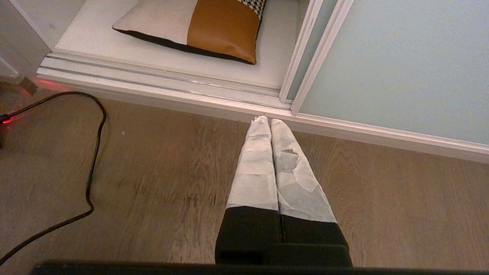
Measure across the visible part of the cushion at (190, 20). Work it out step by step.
Actual size ≈ 39.3 cm
Endpoints: (128, 11), (257, 31)
Size in the image = √((257 − 128)² + (31 − 11)²) = 131 px
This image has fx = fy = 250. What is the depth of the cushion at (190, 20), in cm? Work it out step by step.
Distance from the camera = focal length × actual size / size in the image = 250 × 39.3 / 131 = 75.0 cm
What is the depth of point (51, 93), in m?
0.795
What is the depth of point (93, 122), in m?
0.768
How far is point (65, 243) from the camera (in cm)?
62.1
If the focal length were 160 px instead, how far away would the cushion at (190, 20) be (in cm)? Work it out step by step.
Distance from the camera = focal length × actual size / size in the image = 160 × 39.3 / 131 = 48.0 cm
